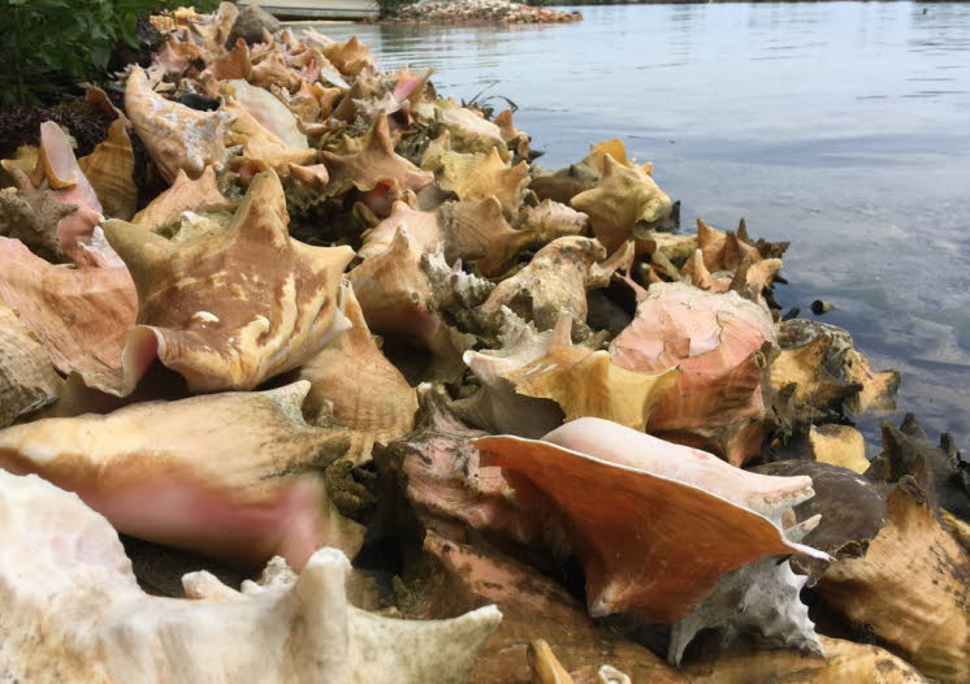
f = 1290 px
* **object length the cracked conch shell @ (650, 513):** 0.8 ft
